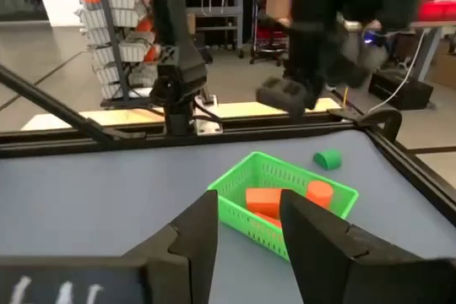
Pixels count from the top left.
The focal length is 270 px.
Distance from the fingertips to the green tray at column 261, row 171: 29.3 cm.
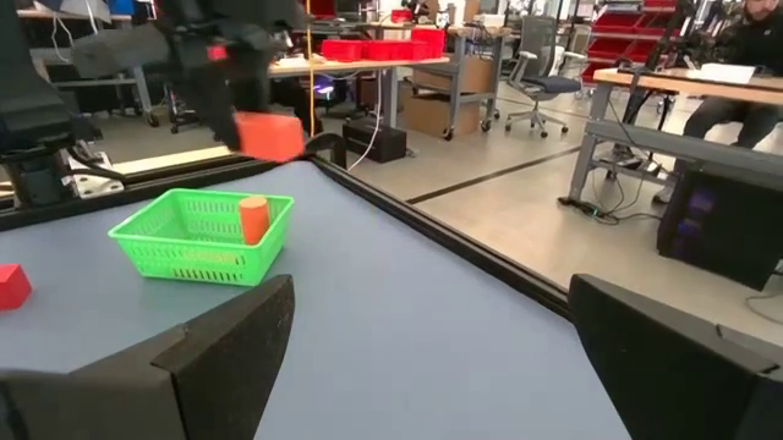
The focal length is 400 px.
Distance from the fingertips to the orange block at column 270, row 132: 25.0 cm.
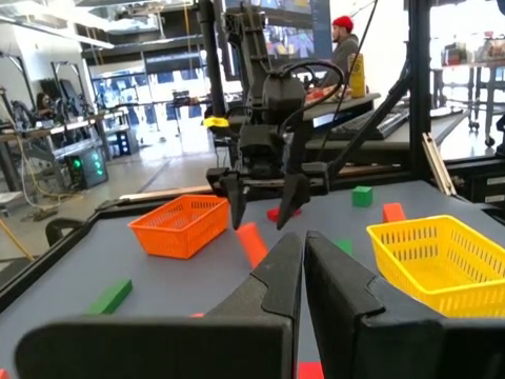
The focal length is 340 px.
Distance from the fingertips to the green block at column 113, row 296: 39.9 cm.
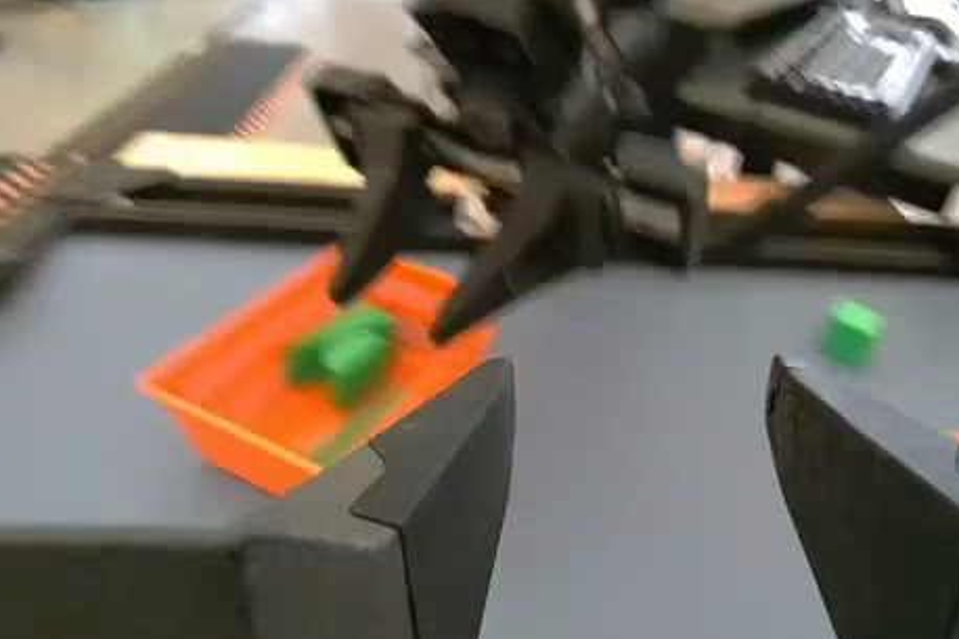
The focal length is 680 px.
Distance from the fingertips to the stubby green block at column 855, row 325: 39.2 cm.
